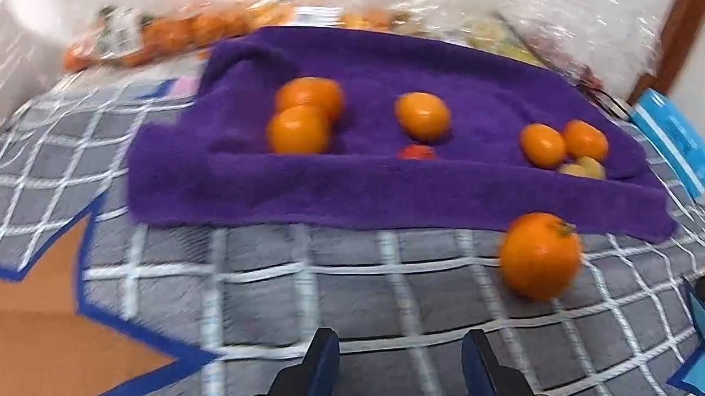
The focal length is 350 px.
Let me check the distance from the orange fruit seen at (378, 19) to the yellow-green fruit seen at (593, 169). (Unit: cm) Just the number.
27.7
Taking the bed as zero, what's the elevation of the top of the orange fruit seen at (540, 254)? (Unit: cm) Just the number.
3.3
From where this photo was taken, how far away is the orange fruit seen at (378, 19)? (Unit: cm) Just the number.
33.0
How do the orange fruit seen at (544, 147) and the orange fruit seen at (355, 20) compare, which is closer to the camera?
orange fruit seen at (544, 147)
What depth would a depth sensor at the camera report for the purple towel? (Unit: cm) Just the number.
13.0
